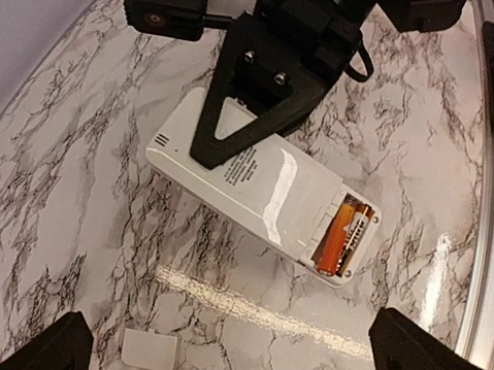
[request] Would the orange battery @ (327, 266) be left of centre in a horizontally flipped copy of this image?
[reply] yes
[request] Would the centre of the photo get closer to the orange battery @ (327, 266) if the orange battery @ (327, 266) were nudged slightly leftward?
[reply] yes
